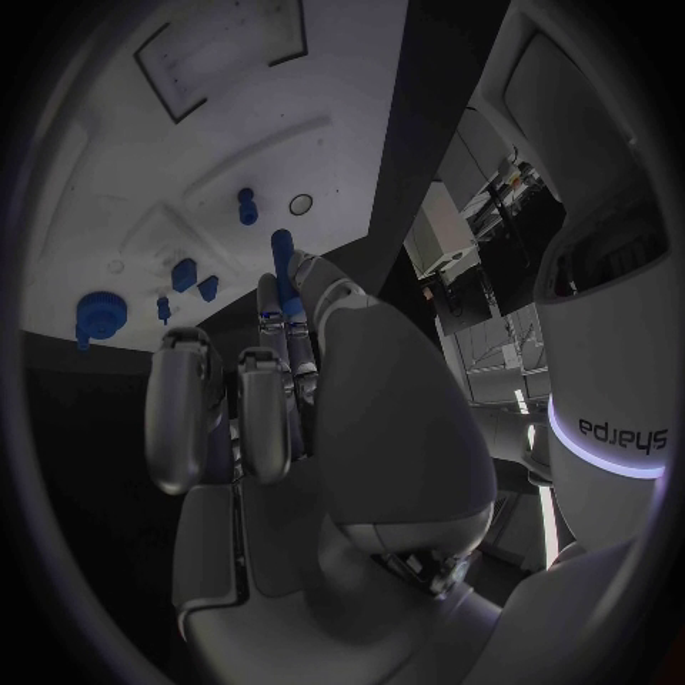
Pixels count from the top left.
Input: What distance separates the surface at (x=438, y=190) from the camera?
Output: 1.3 meters
Input: Along the viewing direction, how far away is the surface at (x=475, y=333)?
Output: 3.4 meters
Input: Nearer to camera: the surface at (x=210, y=318), or the surface at (x=176, y=240)?
Output: the surface at (x=176, y=240)
